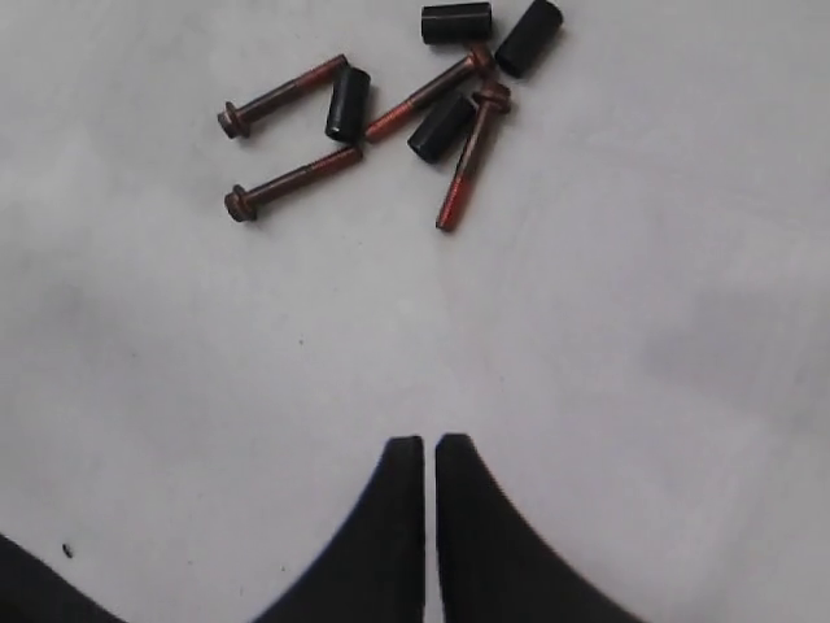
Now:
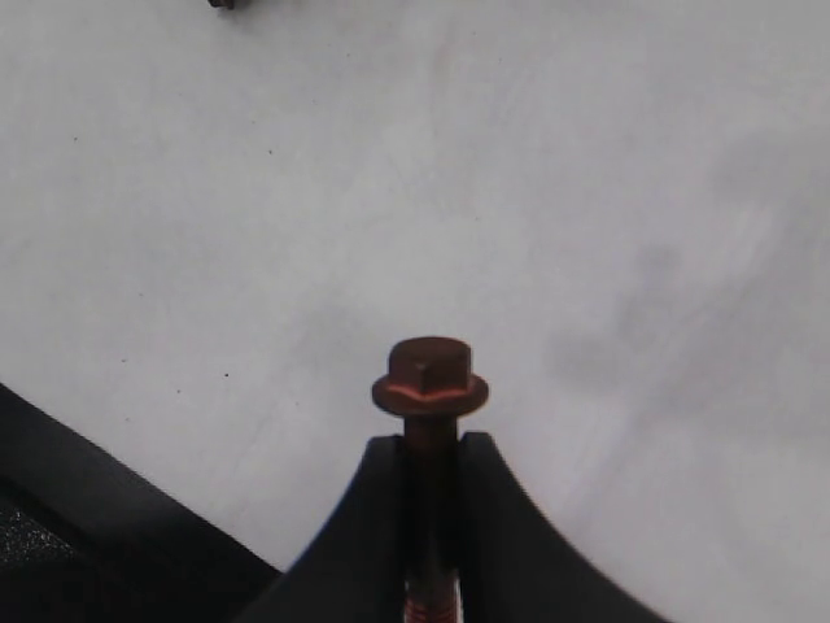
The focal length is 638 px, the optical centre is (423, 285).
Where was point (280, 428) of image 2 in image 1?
hidden
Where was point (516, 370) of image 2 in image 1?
[561, 510]
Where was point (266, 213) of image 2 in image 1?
[295, 379]
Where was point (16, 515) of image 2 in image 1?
out of view
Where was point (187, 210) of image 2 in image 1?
[224, 386]
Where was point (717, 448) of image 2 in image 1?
[794, 575]
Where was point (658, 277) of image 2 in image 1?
[694, 394]
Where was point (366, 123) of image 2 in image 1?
[376, 280]
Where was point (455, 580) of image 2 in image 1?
moved
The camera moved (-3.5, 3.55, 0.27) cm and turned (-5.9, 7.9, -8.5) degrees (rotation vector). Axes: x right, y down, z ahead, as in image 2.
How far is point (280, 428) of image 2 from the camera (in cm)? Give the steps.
In image 1: hidden, so can't triangulate
Depth by eye ≈ 30.0 cm
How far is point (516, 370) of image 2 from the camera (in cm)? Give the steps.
In image 1: (561, 510)
Lens distortion: small
With the camera's turn undone = (561, 510) rotated by (5.9, -7.9, 8.5) degrees = (440, 446)
Disparity in x = 440 − 516 = -76 px
Pixels from centre = 440 − 423 = 17 px
Depth = (focal length × move right − pixels from centre × move ahead) / disparity = (638 × (-3.5) − 17 × 0.27) / (-76) = (-2233 − 4.59) / (-76) = -2237.59 / (-76) = 29.4 cm
